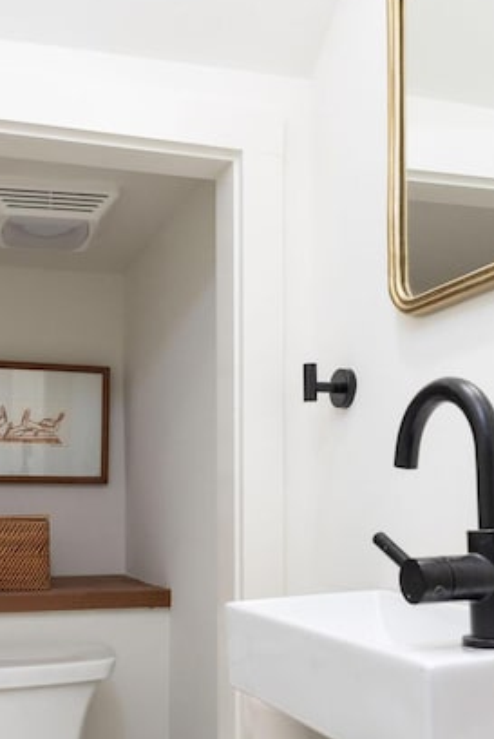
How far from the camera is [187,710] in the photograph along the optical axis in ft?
5.93

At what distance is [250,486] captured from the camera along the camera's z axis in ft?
4.58

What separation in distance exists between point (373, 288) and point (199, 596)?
782mm

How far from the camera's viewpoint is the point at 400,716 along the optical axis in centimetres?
71

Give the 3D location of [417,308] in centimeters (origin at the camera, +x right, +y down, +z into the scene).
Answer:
(21, -7, 115)

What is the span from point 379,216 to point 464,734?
2.55ft

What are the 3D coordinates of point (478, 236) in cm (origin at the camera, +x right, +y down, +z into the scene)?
(26, -14, 107)

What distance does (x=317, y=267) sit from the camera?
147 cm

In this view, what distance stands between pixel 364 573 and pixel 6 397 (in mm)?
1257

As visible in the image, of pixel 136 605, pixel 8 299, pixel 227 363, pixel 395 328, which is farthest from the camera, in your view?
pixel 8 299

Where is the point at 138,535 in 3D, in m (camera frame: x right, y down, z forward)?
(-0.28, 0.43, 2.20)

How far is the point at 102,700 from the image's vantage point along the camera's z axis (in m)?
1.90

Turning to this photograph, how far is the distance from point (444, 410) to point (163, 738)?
4.06 feet

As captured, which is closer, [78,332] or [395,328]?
[395,328]

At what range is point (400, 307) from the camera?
3.86ft

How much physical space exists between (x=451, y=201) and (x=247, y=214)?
0.40 metres

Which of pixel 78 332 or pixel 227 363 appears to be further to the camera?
pixel 78 332

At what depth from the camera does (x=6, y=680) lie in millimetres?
1531

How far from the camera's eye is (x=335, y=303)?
4.57 ft

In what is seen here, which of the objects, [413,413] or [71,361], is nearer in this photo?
[413,413]

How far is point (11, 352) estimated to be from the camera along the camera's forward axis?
2266mm

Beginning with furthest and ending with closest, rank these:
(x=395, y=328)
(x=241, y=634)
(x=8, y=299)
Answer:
(x=8, y=299) → (x=395, y=328) → (x=241, y=634)

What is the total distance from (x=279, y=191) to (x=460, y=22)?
1.31 ft
